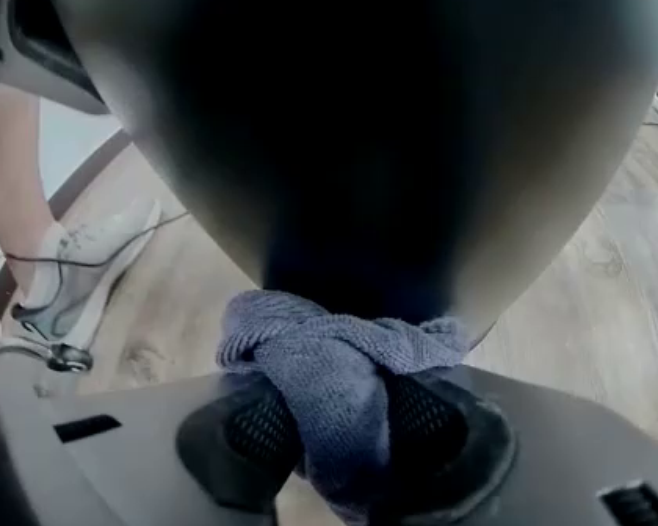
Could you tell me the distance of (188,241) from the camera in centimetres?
33.3

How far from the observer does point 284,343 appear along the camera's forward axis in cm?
7.4

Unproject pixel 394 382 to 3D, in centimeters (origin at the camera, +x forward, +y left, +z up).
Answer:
(7.9, -2.2, -4.3)

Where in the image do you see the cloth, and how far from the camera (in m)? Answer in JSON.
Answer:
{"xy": [328, 363], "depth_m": 0.072}

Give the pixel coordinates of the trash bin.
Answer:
(351, 75)

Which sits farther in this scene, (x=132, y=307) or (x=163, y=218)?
(x=163, y=218)

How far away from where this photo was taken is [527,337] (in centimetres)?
15.9

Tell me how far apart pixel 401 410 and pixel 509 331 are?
0.15 metres

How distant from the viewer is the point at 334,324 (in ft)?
0.24

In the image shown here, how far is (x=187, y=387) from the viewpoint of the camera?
0.07 metres

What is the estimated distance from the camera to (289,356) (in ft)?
0.24

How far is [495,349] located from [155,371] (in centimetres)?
33.5

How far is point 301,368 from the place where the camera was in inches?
2.83

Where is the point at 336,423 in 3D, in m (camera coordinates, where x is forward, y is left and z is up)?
(0.070, -0.002, -0.052)

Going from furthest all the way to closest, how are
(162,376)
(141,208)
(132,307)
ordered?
(141,208) > (132,307) > (162,376)

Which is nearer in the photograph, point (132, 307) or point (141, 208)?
point (132, 307)

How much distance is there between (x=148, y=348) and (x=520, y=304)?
0.40 meters

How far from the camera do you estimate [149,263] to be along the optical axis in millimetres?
328
